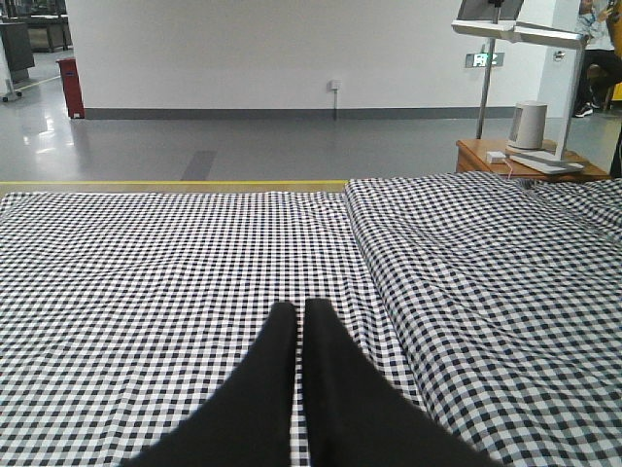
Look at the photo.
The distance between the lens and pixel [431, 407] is 25.9 inches.
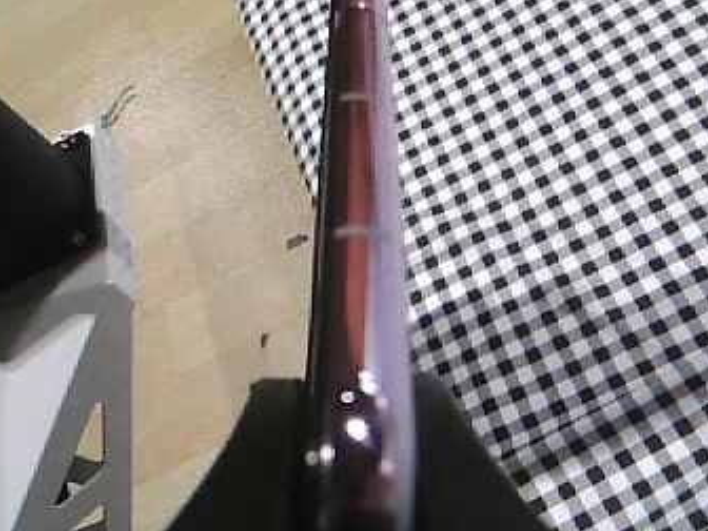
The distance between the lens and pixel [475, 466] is 3.8 inches.
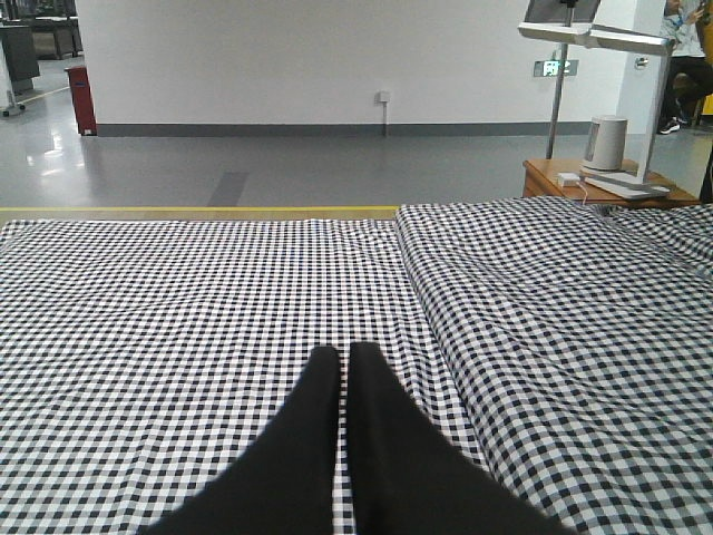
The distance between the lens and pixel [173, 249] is 51.6 inches.
